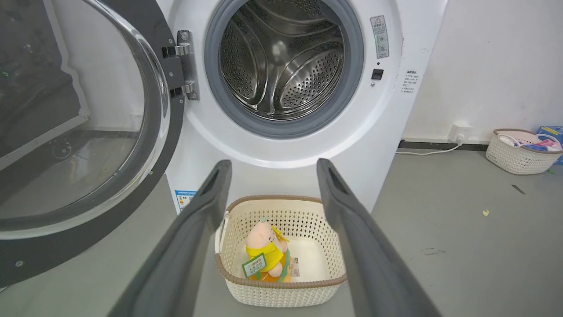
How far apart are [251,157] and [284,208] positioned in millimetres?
174

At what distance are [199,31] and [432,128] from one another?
46.87 inches

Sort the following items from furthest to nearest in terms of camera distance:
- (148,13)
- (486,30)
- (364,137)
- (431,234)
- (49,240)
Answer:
(486,30)
(431,234)
(364,137)
(148,13)
(49,240)

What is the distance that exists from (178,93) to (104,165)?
187 mm

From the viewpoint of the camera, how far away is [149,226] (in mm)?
678

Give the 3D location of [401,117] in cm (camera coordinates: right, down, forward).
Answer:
(28.9, -8.5, 49.7)

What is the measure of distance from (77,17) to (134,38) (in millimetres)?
72

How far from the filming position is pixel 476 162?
1072mm

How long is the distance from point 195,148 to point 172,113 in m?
0.14

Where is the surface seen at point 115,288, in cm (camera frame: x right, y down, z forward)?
(-40.5, 33.6, 51.3)

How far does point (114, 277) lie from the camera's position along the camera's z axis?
1.758 feet

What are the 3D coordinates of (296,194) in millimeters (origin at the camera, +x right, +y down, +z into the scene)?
(51, 119, 617)

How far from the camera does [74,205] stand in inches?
11.34

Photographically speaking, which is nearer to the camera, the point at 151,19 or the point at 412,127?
the point at 151,19

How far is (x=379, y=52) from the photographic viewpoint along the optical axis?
1.453 ft

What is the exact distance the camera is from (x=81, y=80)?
28.2 cm

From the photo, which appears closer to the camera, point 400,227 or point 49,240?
point 49,240

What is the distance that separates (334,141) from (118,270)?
66.2cm

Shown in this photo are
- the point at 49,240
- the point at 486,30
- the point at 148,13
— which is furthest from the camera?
the point at 486,30

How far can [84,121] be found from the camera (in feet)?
0.99

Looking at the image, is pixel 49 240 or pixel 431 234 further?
pixel 431 234

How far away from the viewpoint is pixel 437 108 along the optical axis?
104.9 centimetres

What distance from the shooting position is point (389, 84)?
47.2 cm
